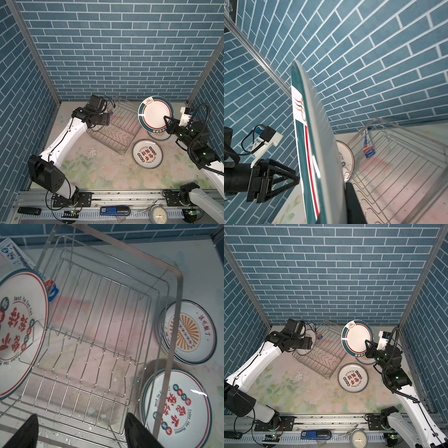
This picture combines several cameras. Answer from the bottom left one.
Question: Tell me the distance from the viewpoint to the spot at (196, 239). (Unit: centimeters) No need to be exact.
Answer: That's 61 centimeters.

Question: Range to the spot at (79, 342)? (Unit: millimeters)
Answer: 331 millimeters.

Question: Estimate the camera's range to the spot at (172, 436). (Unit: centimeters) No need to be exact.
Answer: I'd say 36 centimeters.

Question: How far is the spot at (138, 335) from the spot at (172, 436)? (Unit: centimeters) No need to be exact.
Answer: Around 26 centimeters.

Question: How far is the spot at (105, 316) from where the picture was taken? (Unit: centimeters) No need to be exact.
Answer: The spot at (105, 316) sits about 38 centimeters away.

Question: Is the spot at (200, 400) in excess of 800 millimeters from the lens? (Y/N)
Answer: N

